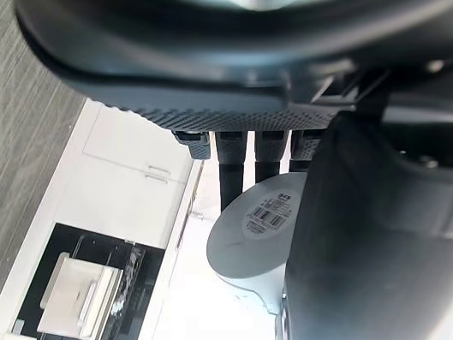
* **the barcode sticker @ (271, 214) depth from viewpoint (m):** 0.115
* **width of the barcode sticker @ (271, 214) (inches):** 1.2
